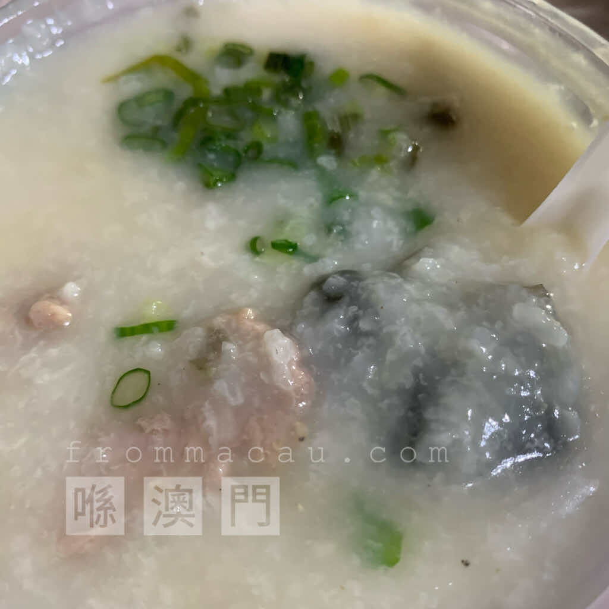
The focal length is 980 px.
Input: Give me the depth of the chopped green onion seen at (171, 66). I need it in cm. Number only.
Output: 18.7
